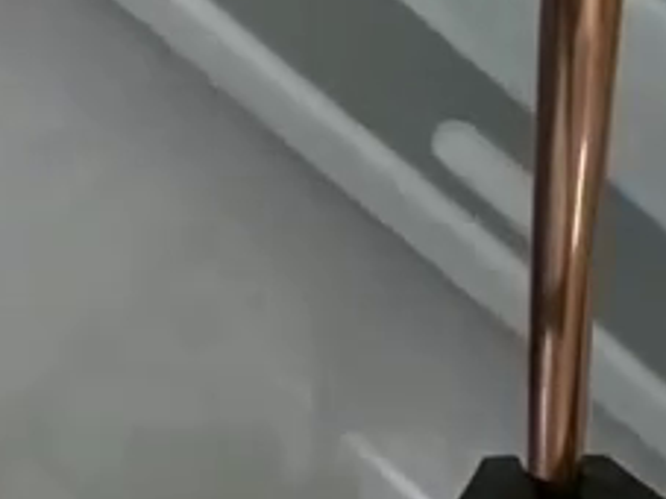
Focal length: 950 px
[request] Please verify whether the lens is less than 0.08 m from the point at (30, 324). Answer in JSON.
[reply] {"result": false}
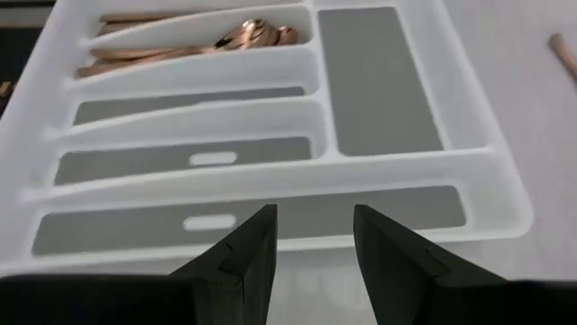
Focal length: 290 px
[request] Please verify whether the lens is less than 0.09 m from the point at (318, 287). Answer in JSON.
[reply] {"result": false}
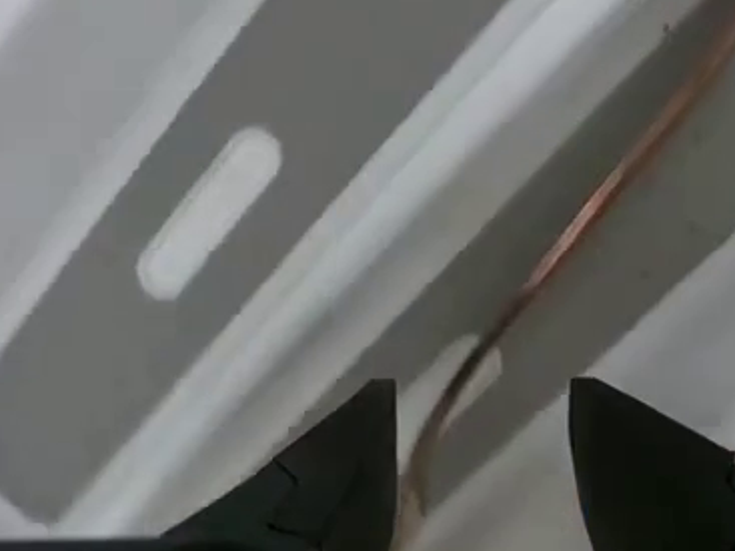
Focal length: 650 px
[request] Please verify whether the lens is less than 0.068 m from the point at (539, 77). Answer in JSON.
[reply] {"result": false}
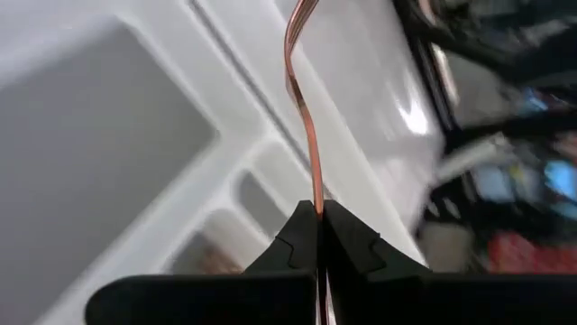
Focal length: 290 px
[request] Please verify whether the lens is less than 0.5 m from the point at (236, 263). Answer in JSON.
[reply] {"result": true}
